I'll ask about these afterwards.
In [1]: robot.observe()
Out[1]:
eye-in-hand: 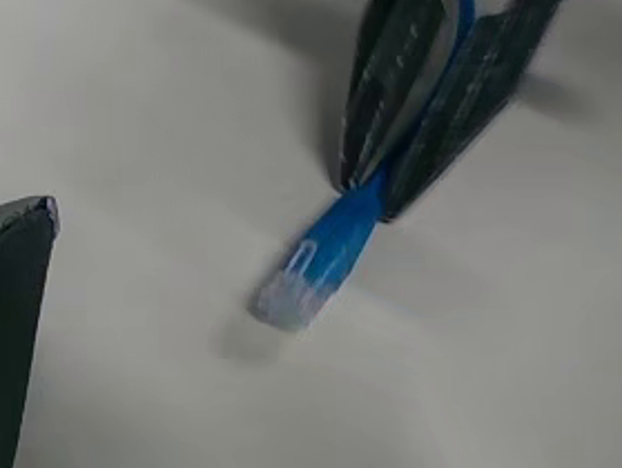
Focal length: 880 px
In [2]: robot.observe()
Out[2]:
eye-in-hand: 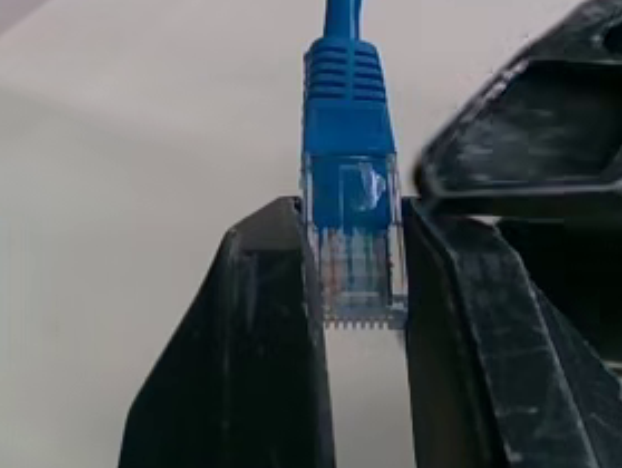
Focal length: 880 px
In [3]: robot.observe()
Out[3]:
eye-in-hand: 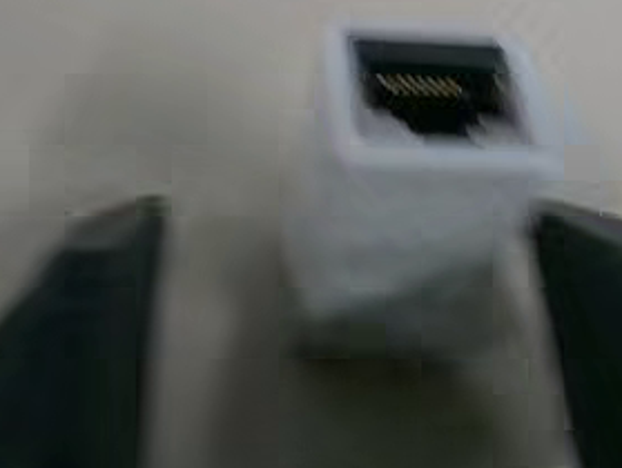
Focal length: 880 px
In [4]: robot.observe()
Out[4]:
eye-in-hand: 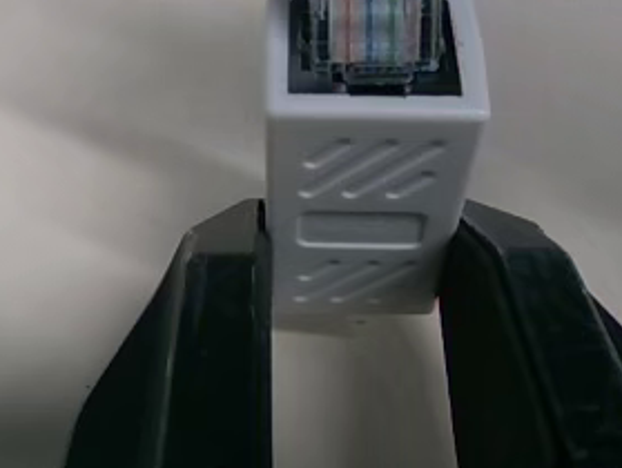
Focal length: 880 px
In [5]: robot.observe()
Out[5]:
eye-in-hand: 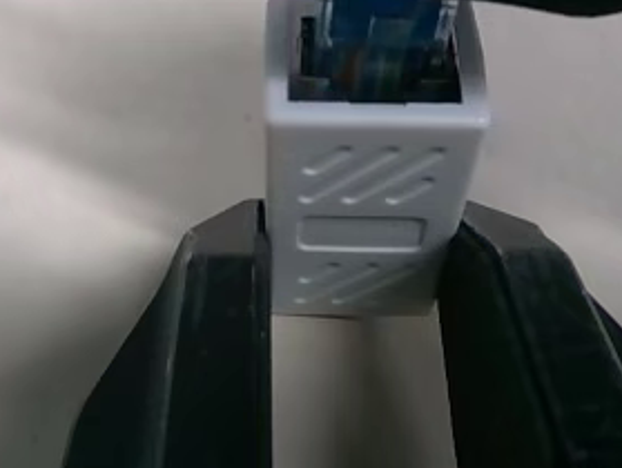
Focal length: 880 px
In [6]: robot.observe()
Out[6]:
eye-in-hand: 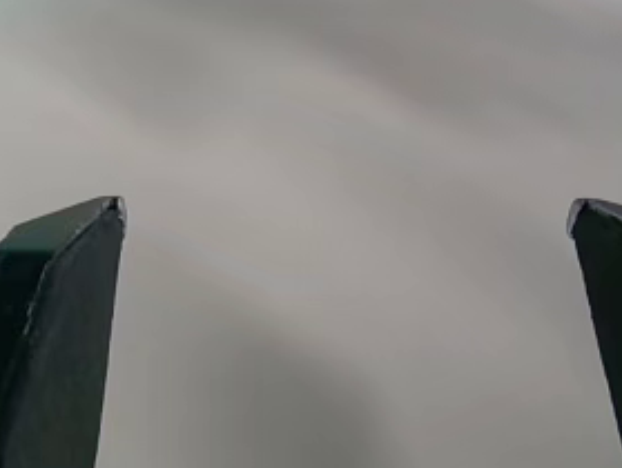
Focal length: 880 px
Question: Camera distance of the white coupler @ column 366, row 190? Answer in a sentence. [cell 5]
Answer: The picture puts the white coupler @ column 366, row 190 at a depth of 0.083 m.

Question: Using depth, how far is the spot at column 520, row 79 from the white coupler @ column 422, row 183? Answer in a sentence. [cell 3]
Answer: The distance separating the spot at column 520, row 79 and the white coupler @ column 422, row 183 is roughly 0.016 m.

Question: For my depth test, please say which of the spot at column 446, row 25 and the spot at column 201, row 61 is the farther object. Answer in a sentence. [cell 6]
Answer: In terms of distance to the camera, between the spot at column 446, row 25 and the spot at column 201, row 61 the larger belongs to the spot at column 446, row 25.

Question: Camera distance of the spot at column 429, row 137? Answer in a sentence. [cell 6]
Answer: The picture puts the spot at column 429, row 137 at a depth of 0.221 m.

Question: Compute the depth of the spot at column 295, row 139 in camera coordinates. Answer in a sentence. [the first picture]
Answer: Measured from the camera, the spot at column 295, row 139 is 0.210 m away.

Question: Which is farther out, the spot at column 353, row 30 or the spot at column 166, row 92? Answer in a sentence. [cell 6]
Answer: Of the spot at column 353, row 30 and the spot at column 166, row 92, the one with the larger depth is the spot at column 353, row 30.

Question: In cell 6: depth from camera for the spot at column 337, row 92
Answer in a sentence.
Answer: The spot at column 337, row 92 sits 0.225 m from the camera.

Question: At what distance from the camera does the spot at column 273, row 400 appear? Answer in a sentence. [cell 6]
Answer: The distance between the camera and the spot at column 273, row 400 comes out to 0.151 m.

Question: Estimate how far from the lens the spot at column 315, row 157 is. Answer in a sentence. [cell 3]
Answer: The distance between the lens and the spot at column 315, row 157 is 0.094 m.

